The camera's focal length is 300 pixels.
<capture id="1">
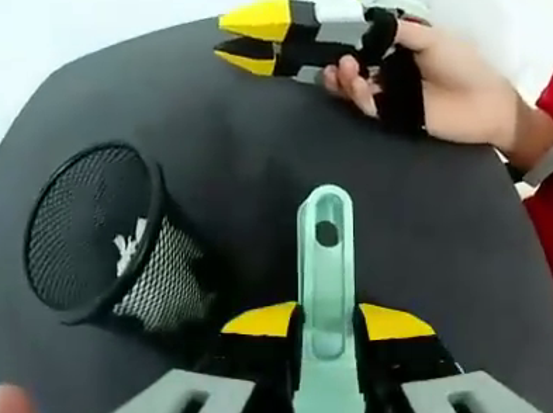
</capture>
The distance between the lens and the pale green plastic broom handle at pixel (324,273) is 12.9 centimetres.
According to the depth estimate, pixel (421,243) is 18.4 centimetres from the camera.
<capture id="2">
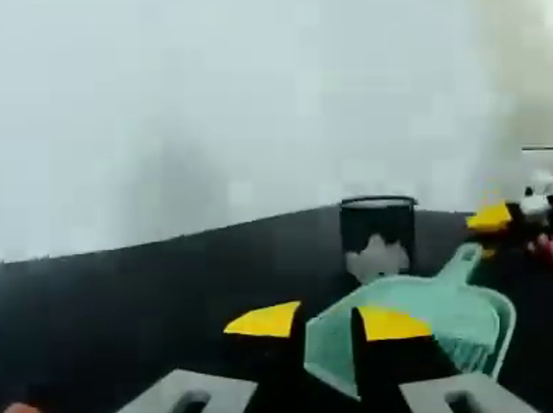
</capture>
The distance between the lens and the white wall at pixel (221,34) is 62.8 centimetres.
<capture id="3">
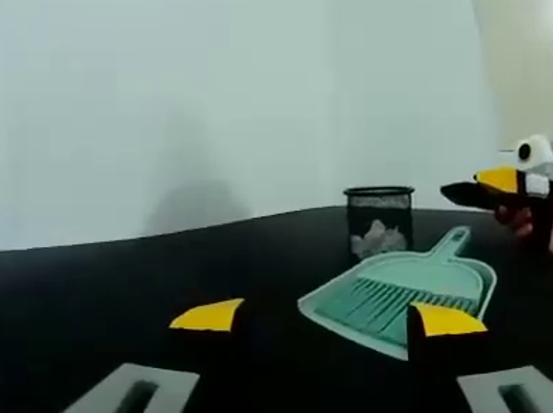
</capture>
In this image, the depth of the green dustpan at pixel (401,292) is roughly 23.3 centimetres.
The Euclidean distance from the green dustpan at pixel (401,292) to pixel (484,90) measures 64.4 centimetres.
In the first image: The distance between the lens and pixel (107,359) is 16.9 centimetres.
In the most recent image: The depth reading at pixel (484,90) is 57.0 centimetres.
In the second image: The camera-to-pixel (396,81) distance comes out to 70.7 centimetres.
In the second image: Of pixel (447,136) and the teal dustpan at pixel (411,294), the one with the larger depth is pixel (447,136).
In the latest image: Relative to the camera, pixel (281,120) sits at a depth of 82.0 centimetres.
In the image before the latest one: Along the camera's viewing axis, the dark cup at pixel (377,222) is 30.7 centimetres out.
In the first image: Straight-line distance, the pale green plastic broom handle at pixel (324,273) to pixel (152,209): 7.7 centimetres.
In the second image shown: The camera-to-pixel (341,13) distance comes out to 78.0 centimetres.
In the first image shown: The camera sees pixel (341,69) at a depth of 19.6 centimetres.
